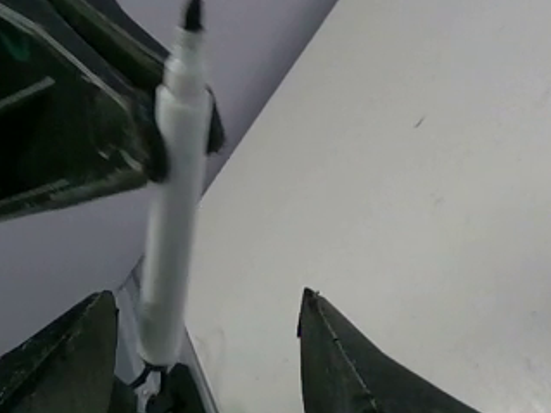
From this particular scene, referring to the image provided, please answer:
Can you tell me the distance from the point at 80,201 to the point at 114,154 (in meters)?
0.021

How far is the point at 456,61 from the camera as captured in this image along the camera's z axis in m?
0.553

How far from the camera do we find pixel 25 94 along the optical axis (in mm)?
150

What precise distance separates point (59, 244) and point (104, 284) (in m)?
0.085

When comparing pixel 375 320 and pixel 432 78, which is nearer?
pixel 375 320

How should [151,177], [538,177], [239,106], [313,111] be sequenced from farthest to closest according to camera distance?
[239,106]
[313,111]
[538,177]
[151,177]

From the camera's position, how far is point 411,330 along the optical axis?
48.5 centimetres

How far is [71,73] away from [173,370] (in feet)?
1.890

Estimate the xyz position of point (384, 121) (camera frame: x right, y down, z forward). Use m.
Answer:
(0.092, -0.072, 0.594)

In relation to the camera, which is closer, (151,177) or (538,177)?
(151,177)

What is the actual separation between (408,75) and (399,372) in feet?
1.711

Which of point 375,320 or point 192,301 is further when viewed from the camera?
point 192,301

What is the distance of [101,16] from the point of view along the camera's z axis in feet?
0.467

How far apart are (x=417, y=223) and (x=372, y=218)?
0.157ft

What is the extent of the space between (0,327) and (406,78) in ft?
1.866

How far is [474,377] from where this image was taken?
17.11 inches

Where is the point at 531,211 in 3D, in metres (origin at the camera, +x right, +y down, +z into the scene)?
(0.165, 0.004, 0.450)

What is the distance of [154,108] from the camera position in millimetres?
120

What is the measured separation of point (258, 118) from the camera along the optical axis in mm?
759

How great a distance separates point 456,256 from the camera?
48.0cm

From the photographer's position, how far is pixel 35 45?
14.2 centimetres

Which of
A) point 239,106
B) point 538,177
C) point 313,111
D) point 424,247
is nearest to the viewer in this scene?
point 538,177

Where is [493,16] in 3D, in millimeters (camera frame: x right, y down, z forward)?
(168, -147, 542)
